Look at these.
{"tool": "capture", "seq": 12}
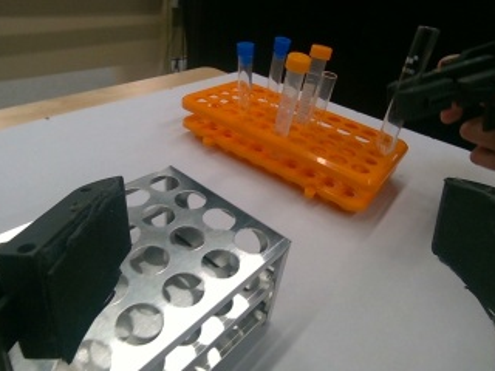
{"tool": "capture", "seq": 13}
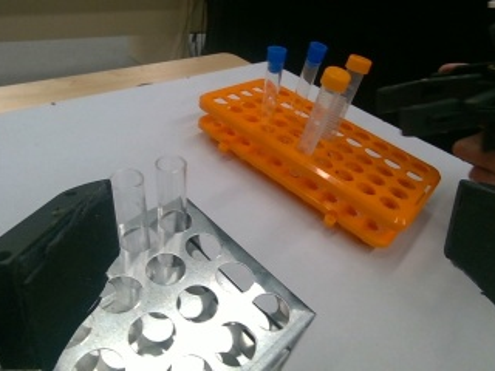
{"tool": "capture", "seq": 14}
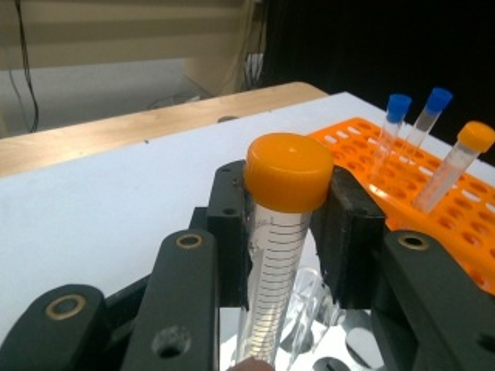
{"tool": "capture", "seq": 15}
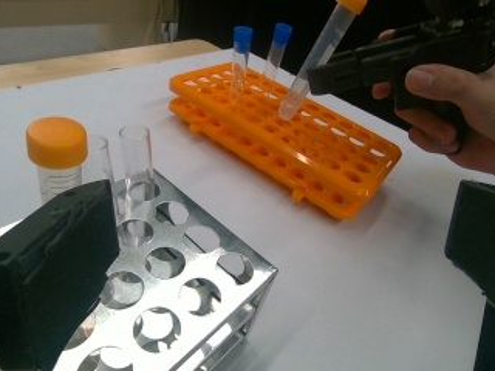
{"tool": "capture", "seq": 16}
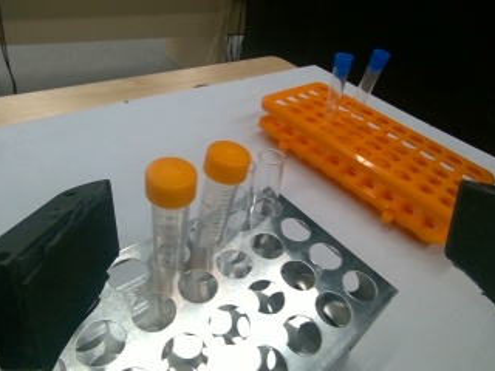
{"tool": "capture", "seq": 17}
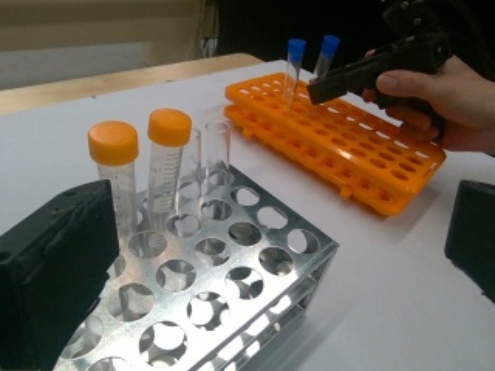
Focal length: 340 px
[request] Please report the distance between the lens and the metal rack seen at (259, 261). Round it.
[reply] Depth: 0.18 m.
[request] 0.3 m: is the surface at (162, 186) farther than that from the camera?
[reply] nope
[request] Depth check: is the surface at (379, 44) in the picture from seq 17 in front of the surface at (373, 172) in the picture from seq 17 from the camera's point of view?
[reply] nope
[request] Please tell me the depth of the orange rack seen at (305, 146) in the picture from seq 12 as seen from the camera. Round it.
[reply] The depth is 0.34 m.
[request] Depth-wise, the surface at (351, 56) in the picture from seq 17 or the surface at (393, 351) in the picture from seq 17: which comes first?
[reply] The surface at (393, 351) in the picture from seq 17 is nearer the lens.
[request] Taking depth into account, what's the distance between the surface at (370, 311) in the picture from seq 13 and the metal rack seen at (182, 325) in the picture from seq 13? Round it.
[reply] About 0.17 m, straight-line.
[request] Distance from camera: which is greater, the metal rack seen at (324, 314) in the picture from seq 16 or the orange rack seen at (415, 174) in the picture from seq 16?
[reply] Farther: the orange rack
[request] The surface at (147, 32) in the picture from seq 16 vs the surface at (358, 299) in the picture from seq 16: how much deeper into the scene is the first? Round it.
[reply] The surface at (147, 32) in the picture from seq 16 sits 1.43 m further back.
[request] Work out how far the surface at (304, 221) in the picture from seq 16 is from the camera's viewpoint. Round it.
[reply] Somewhere near 0.21 m.
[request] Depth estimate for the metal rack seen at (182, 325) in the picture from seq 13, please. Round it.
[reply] Roughly 0.14 m from the viewpoint.
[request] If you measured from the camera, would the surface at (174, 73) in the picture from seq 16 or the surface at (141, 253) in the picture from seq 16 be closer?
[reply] The surface at (141, 253) in the picture from seq 16, by the look of it.
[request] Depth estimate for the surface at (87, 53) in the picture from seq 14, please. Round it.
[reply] Roughly 1.40 m from the viewpoint.
